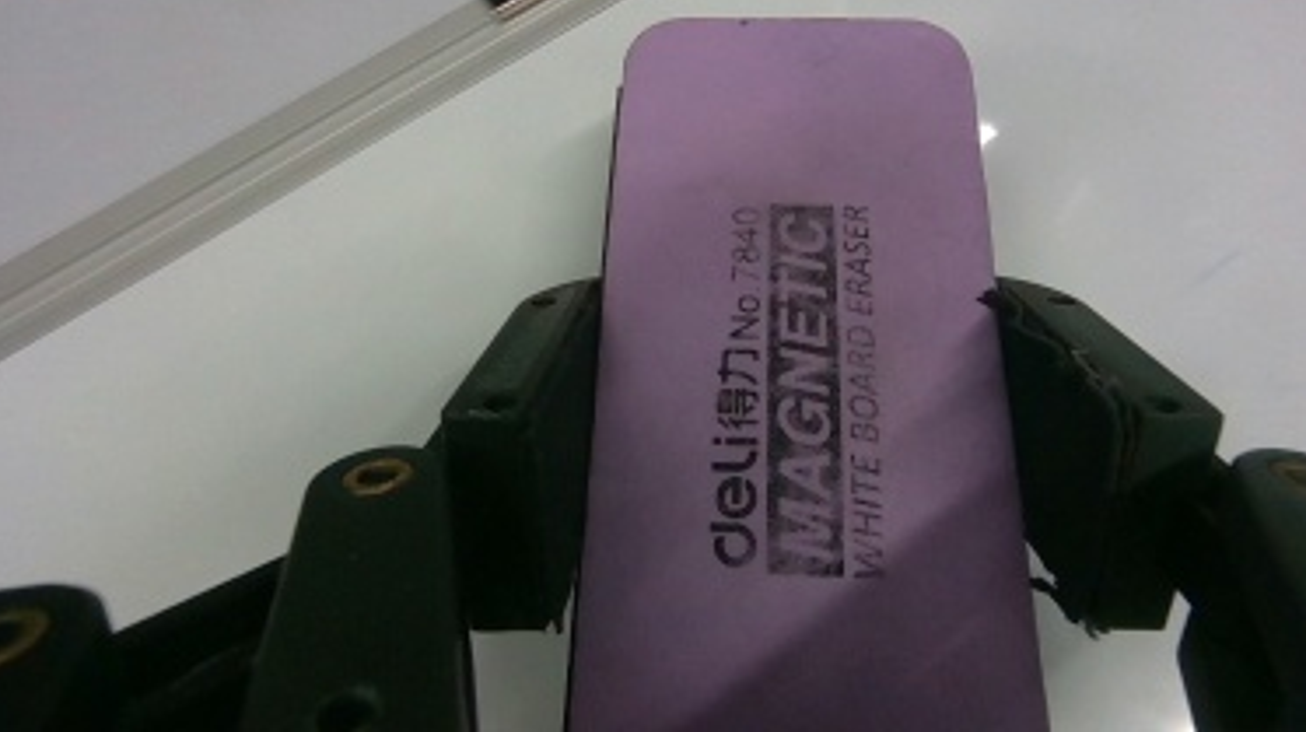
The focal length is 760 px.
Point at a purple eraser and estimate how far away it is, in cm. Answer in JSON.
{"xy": [807, 590], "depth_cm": 7.7}
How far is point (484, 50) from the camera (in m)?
0.15
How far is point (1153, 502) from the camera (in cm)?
6.6
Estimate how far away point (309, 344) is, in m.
0.13
